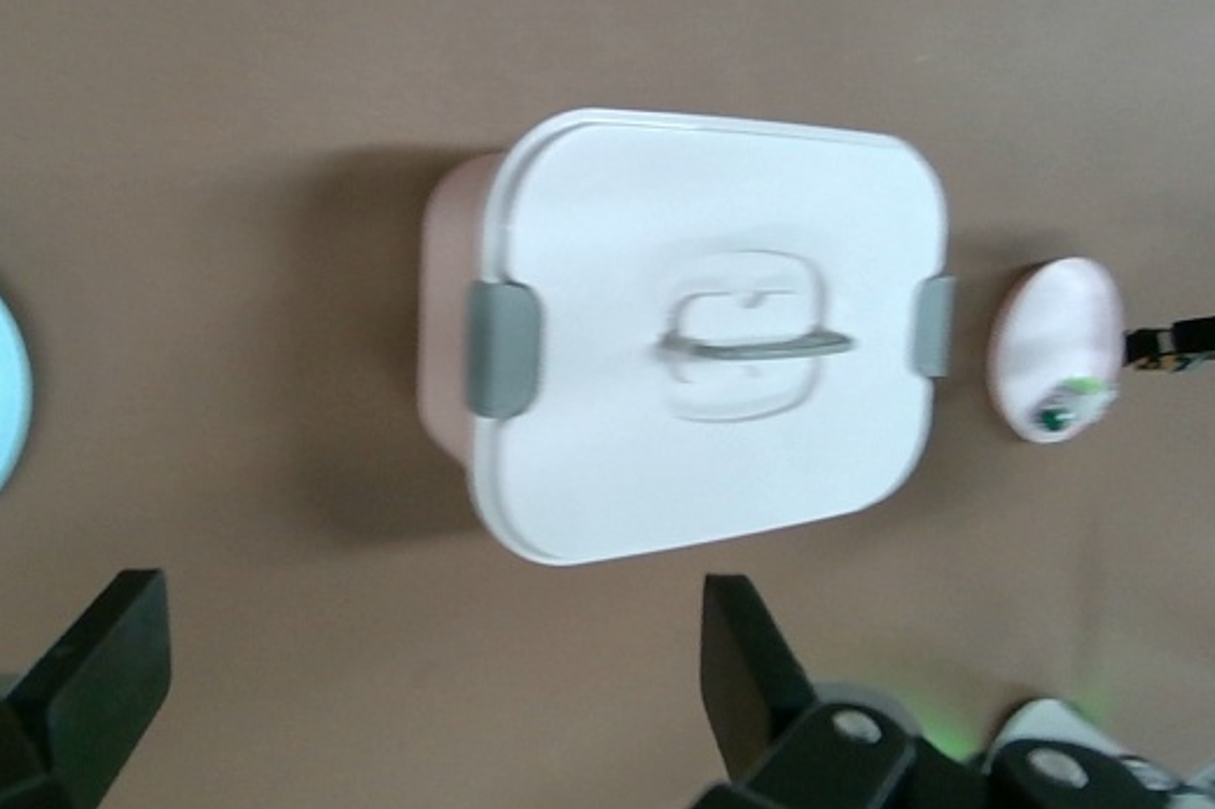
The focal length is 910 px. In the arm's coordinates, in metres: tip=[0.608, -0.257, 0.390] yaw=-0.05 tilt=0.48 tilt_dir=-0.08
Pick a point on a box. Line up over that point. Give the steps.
Box: pixel (706, 328)
Spot straight below the gripper: (151, 336)
Error right in the picture ≈ 0.265 m
Error up in the picture ≈ 0.000 m
Picture right, in the arm's axes = (cos(yaw), sin(yaw)) = (cos(-0.05), sin(-0.05)) = (0.999, -0.050)
Picture up, in the arm's axes = (-sin(yaw), cos(yaw)) = (0.050, 0.999)
Move = error right × picture right + error up × picture up = 0.265 × (0.999, -0.050) + 0.000 × (0.050, 0.999) = (0.265, -0.013) m
New position = tip + move = (0.608, -0.257) + (0.265, -0.013) = (0.873, -0.270) m
Length of the move = √(0.265² + (-0.013)²) = 0.265 m
Lined up before moving (within 0.02 m)? 0.265 ≥ 0.02, so no
